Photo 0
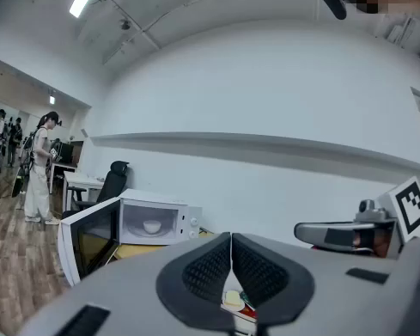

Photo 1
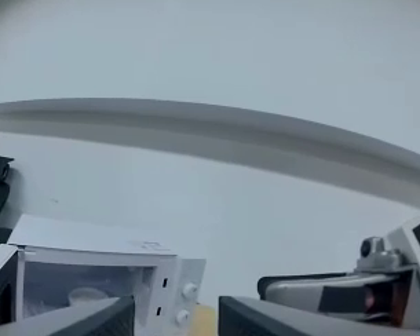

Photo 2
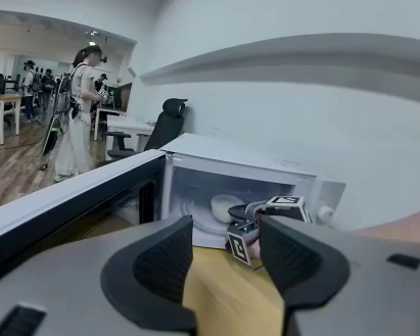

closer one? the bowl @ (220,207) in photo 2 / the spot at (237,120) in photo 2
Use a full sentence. Comparing how far the bowl @ (220,207) in photo 2 and the spot at (237,120) in photo 2 are from the camera, the nearer is the bowl @ (220,207) in photo 2.
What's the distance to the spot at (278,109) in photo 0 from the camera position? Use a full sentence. The spot at (278,109) in photo 0 has a depth from the camera of 73cm.
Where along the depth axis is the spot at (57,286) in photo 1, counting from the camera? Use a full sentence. In camera coordinates, the spot at (57,286) in photo 1 has a depth of 45cm.
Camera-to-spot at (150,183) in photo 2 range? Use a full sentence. The camera is separated from the spot at (150,183) in photo 2 by 28cm.
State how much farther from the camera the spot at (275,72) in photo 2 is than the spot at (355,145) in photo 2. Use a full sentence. The camera's distance to the spot at (275,72) in photo 2 is greater than its distance to the spot at (355,145) in photo 2 by 24cm.
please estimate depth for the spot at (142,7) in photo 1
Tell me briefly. The spot at (142,7) in photo 1 sits 94cm from the camera.
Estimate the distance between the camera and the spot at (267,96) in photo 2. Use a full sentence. The distance from the camera to the spot at (267,96) in photo 2 is 75cm.
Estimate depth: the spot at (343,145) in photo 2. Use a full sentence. From the lens, the spot at (343,145) in photo 2 is about 49cm away.
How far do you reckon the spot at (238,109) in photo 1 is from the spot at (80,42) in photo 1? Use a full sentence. Measured point to point, the spot at (238,109) in photo 1 and the spot at (80,42) in photo 1 are 97cm apart.
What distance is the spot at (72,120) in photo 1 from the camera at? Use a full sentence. From where the picture was taken, the spot at (72,120) in photo 1 is about 102cm away.
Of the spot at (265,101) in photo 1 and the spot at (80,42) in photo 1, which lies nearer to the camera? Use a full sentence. Between the spot at (265,101) in photo 1 and the spot at (80,42) in photo 1, the lens is nearest to the spot at (265,101) in photo 1.
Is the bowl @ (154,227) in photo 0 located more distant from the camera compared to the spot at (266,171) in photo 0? nope
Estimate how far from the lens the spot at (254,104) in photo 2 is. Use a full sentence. Measured from the camera, the spot at (254,104) in photo 2 is 82cm away.
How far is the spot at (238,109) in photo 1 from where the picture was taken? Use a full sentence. The spot at (238,109) in photo 1 lies at roughly 75cm from the camera.
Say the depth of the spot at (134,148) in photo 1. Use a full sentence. The range from the camera to the spot at (134,148) in photo 1 is 93cm.
